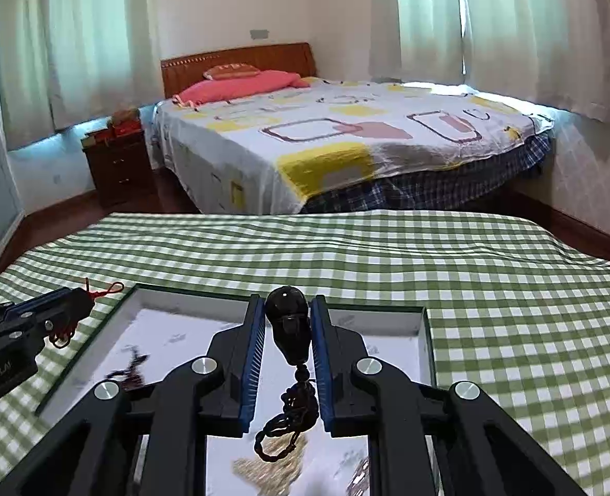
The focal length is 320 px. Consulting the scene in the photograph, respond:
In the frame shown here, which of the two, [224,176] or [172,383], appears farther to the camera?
[224,176]

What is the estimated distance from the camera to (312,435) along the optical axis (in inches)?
8.74

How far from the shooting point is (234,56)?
7.334 feet

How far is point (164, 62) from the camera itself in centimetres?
197.0

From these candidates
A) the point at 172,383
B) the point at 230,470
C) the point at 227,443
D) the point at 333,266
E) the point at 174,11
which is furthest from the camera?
the point at 174,11

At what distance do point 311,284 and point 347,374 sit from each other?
11.93 inches

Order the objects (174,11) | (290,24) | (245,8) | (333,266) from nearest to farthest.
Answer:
1. (333,266)
2. (174,11)
3. (245,8)
4. (290,24)

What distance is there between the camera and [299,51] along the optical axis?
2.489 m

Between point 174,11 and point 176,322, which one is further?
point 174,11

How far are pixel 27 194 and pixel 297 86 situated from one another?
7.607ft

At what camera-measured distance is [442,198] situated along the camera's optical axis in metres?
0.861

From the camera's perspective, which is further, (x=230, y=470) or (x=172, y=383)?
(x=230, y=470)

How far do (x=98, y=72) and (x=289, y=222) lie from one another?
2.244m

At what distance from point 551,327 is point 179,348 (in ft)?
1.341

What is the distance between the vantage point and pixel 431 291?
349mm

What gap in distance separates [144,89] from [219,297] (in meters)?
2.287

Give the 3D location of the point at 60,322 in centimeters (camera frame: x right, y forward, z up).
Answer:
(-13.0, 13.2, -4.3)

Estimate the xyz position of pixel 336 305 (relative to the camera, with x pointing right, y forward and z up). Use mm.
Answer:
(30, 303, -55)

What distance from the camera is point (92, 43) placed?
5.195 feet

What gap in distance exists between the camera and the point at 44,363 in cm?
27.1

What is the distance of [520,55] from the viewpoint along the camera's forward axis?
104.8 centimetres

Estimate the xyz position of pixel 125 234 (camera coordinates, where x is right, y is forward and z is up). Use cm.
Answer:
(-35.7, 56.6, 2.3)

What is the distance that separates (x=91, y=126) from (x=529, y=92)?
280.4 centimetres
